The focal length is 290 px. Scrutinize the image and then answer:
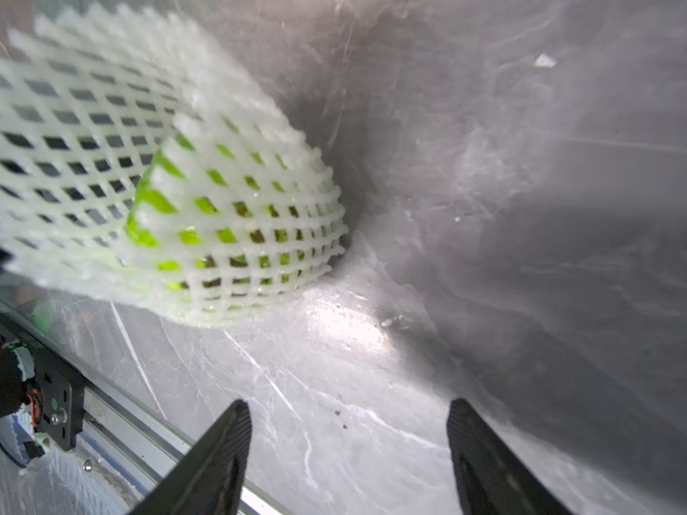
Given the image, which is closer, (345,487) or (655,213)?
(655,213)

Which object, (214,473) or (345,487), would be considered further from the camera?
(345,487)

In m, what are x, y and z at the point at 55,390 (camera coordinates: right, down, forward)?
(-0.272, 0.117, 0.272)

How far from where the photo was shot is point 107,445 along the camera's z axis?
25.6cm

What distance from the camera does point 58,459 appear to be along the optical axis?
29.6 cm

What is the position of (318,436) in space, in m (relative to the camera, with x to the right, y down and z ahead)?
(-0.014, 0.092, 0.161)

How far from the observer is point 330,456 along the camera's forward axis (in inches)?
6.22

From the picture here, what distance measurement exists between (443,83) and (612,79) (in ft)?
0.18

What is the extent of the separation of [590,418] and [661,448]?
0.02 metres

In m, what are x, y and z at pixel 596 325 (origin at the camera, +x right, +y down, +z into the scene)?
(0.090, 0.023, 0.105)

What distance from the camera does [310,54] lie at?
0.475 feet

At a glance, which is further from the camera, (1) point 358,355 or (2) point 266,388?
(2) point 266,388

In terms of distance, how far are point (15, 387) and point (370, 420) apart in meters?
0.36

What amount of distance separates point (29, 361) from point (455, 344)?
15.80 inches

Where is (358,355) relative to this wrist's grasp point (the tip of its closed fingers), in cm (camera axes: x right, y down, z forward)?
(0.8, -0.3, 5.0)

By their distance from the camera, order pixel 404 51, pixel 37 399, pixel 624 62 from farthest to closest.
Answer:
pixel 37 399 > pixel 404 51 > pixel 624 62

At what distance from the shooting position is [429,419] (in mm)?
134

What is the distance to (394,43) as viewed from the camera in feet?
0.41

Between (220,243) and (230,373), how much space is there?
5.21 inches

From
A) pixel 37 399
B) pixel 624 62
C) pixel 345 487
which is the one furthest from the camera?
pixel 37 399

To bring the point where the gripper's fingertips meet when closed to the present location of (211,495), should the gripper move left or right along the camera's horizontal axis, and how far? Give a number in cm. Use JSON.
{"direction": "left", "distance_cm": 3.4}

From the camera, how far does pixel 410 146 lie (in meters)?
0.13

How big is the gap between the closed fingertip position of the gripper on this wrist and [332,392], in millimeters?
61

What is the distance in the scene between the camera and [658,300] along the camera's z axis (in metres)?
0.10

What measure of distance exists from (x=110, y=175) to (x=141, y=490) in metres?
0.25

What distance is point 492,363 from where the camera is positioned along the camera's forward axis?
0.396ft

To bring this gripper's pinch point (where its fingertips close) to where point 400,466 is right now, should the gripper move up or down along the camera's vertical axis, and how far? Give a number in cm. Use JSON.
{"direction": "down", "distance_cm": 4.5}
